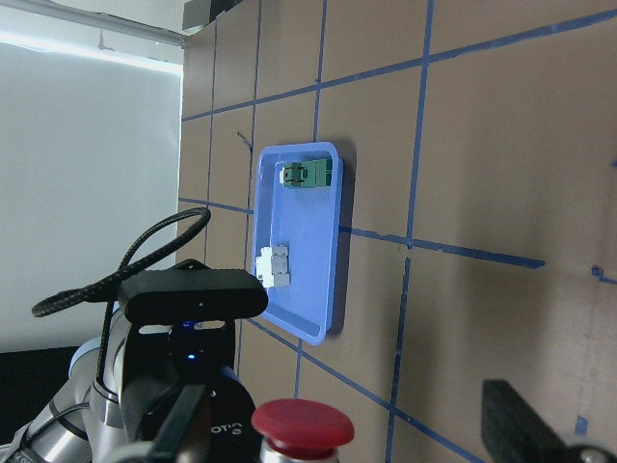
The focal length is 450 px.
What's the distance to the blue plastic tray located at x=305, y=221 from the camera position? About 80.9 cm
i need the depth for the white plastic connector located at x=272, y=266 About 83.9 cm
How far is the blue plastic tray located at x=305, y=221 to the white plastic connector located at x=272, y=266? About 10.9 cm
